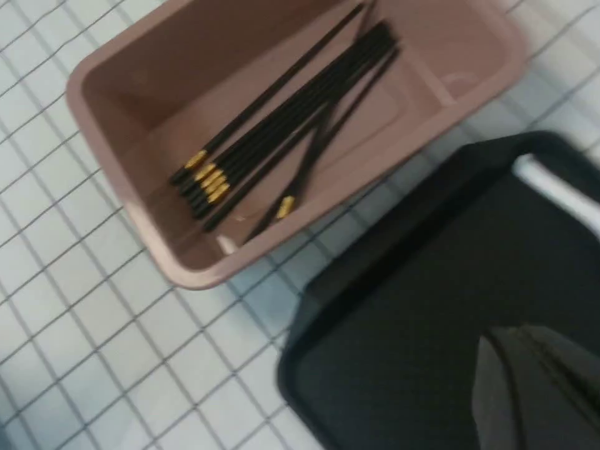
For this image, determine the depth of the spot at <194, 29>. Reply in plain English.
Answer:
The estimated depth of the spot at <194, 29> from the camera is 50.3 centimeters.
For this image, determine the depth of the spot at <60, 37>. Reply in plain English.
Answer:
The estimated depth of the spot at <60, 37> from the camera is 62.5 centimeters.
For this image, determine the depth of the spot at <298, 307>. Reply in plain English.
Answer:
The estimated depth of the spot at <298, 307> from the camera is 46.7 centimeters.
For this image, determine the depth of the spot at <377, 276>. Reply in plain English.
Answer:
The estimated depth of the spot at <377, 276> from the camera is 47.4 centimeters.
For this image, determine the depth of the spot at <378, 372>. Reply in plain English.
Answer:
The estimated depth of the spot at <378, 372> from the camera is 45.6 centimeters.
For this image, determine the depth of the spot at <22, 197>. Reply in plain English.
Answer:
The estimated depth of the spot at <22, 197> from the camera is 56.7 centimeters.
